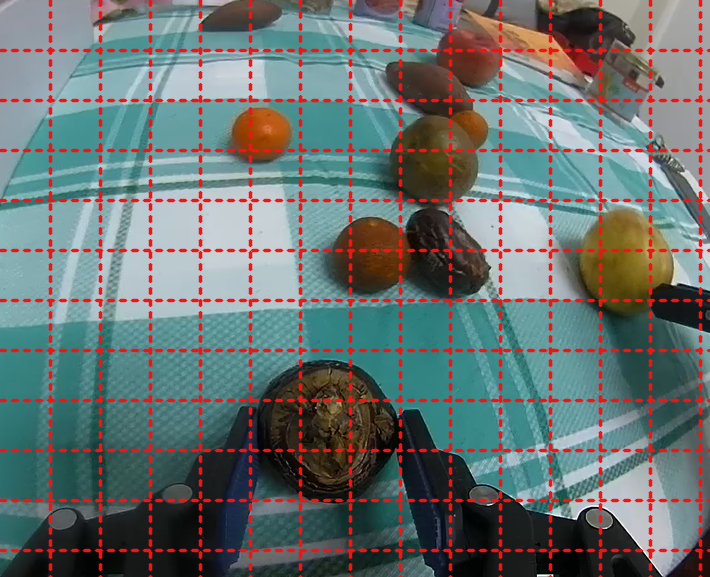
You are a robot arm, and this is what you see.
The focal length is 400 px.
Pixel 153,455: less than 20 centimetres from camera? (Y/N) Y
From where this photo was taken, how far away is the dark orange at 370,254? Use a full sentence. The camera's distance to the dark orange at 370,254 comes out to 15.3 centimetres.
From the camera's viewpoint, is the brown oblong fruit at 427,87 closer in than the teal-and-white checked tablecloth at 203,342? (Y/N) N
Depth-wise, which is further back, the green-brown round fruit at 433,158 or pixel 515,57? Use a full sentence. Of the green-brown round fruit at 433,158 and pixel 515,57, the one sitting further away is pixel 515,57.
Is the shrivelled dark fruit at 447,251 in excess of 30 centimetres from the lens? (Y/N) N
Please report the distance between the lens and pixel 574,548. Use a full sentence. In this image, the depth of pixel 574,548 is roughly 6.1 centimetres.
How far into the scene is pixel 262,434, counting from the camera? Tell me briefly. Looking through the camera, pixel 262,434 is about 10.7 centimetres away.
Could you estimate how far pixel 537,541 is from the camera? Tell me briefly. Looking through the camera, pixel 537,541 is about 6.4 centimetres away.
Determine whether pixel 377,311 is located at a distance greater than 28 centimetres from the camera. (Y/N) N
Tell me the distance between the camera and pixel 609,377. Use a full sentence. The estimated depth of pixel 609,377 from the camera is 17.6 centimetres.
